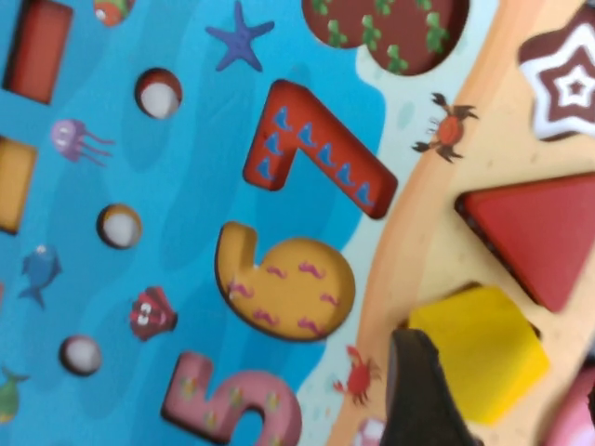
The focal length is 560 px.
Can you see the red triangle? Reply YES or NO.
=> YES
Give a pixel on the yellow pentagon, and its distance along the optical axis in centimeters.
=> (479, 351), 13 centimetres
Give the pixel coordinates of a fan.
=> Not in frame
